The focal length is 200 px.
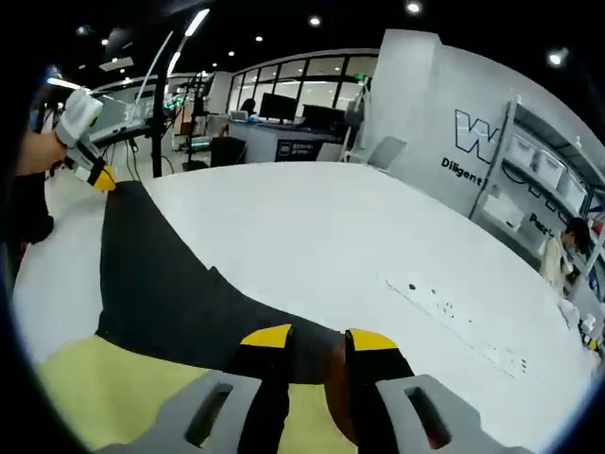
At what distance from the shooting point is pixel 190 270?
0.543 feet

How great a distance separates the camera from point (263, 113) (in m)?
2.162

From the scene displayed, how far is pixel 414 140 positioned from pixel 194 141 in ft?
11.972

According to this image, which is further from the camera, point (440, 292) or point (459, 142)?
point (459, 142)

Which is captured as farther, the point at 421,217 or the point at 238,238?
the point at 421,217

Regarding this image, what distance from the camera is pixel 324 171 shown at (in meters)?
0.573

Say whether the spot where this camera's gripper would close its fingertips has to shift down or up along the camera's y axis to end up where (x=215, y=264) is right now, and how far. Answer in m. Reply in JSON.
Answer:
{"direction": "up", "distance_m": 0.027}

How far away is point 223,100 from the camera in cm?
471.4

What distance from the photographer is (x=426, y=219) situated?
42.8 cm

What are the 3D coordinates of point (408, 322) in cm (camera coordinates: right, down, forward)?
(9.6, 8.5, 17.1)

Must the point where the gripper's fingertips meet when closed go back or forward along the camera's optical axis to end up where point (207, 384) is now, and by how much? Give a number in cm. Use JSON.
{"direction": "back", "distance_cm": 7.8}

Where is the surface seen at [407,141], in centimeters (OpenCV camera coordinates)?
(103.2, -103.9, 182.8)

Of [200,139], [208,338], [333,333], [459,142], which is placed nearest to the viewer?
[208,338]

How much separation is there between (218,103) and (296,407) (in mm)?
6856

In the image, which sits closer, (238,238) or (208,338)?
(208,338)

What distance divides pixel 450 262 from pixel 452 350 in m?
0.186

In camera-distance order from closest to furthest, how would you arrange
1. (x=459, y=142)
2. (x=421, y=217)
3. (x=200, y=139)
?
(x=421, y=217), (x=459, y=142), (x=200, y=139)

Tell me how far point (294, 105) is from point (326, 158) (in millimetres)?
1011

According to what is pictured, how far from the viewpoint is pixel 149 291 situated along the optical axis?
13.0 cm

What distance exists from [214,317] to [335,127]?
2583 millimetres

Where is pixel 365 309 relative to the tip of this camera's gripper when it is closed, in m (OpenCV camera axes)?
(0.039, 0.014, 0.050)

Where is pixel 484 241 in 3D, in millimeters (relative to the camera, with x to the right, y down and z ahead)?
(505, 14, 430)

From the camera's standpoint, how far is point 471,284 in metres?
0.242

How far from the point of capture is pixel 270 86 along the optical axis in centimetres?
384.7

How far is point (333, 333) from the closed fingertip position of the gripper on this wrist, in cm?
2.6

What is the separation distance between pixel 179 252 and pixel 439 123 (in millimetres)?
2516

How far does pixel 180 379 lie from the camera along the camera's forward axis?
0.080m
